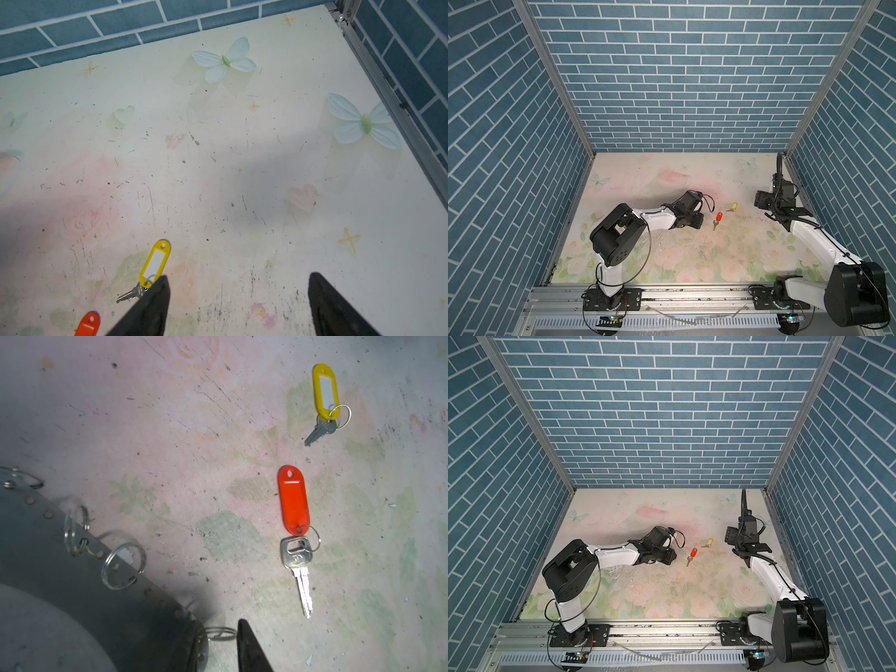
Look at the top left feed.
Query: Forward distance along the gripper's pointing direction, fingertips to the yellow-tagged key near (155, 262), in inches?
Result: 3.7 in.
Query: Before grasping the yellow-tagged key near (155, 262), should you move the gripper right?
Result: Nope.
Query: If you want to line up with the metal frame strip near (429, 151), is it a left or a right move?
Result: Right.
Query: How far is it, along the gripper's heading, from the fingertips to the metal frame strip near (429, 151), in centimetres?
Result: 21.7 cm.
